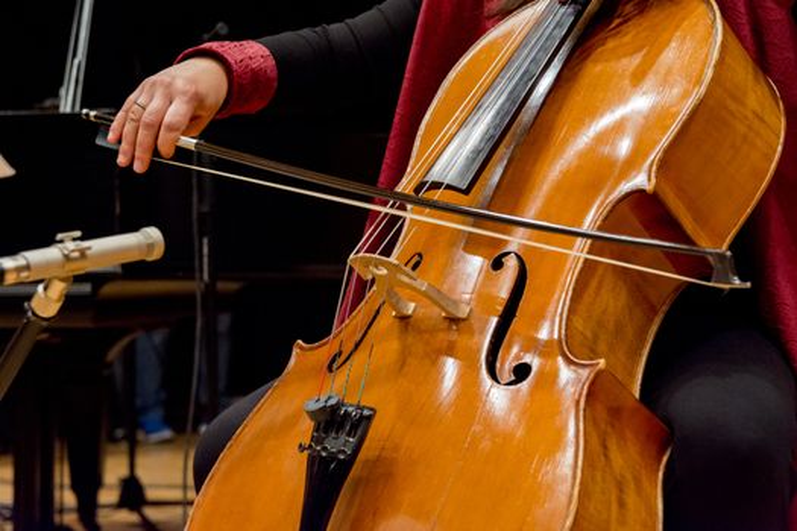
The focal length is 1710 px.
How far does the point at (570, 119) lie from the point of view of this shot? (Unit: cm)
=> 187.3 cm
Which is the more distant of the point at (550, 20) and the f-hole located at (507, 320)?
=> the point at (550, 20)
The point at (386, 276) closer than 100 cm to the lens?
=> no
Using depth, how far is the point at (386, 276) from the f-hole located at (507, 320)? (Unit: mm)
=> 129 mm
